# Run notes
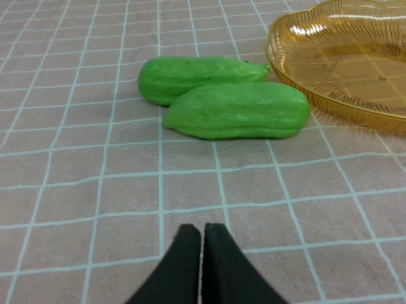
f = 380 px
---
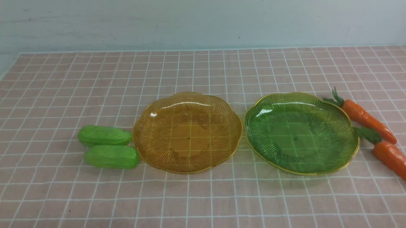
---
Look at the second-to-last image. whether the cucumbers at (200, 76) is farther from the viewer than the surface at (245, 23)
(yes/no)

no

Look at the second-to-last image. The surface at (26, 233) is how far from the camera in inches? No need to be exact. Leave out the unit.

11

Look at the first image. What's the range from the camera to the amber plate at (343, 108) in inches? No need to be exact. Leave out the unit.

13

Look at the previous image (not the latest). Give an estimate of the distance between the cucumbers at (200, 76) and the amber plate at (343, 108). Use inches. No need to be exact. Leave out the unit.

5

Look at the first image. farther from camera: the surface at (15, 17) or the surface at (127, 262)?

surface at (15, 17)

